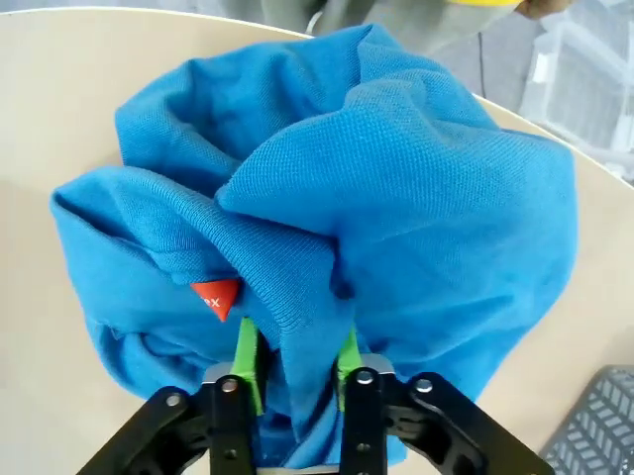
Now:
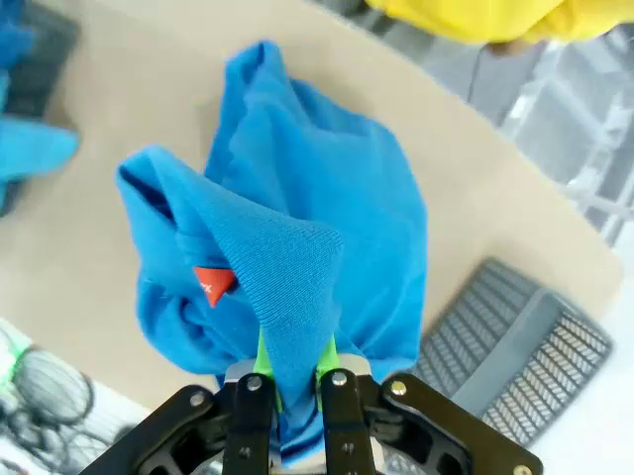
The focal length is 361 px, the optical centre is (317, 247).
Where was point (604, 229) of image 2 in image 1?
out of view
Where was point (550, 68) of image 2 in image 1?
[560, 13]
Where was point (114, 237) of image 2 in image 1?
[60, 458]
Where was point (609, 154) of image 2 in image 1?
out of view
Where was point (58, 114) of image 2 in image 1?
out of view
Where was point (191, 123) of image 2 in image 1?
[62, 320]
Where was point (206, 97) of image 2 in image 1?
[62, 274]
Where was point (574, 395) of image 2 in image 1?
out of view
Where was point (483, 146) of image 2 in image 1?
[596, 213]
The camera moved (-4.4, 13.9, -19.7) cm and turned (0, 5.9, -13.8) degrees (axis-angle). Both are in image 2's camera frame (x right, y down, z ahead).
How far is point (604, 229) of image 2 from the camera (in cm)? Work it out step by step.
Same point in image 1: out of view, so can't triangulate
Estimated depth ≈ 144.5 cm
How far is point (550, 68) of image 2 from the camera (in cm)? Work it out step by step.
Same point in image 1: (560, 13)
Lens distortion: too large to triangulate
Estimated depth ≈ 109.4 cm
